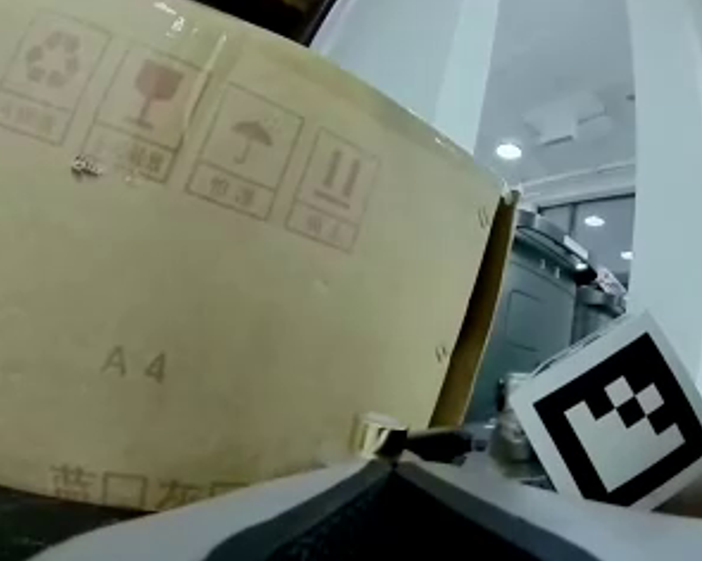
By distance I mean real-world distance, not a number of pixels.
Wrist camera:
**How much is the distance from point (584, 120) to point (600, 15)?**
71.9in

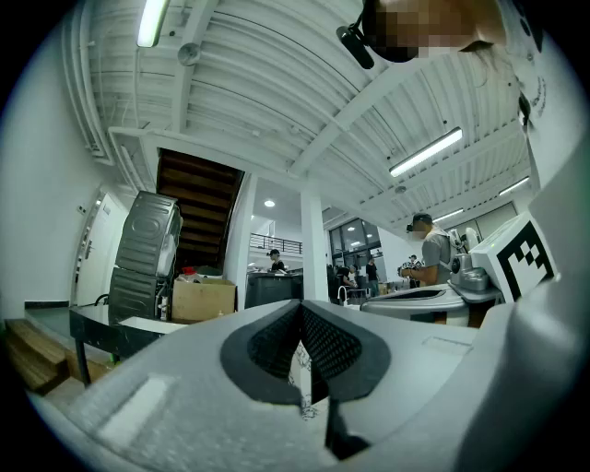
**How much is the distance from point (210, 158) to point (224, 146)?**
9.7in

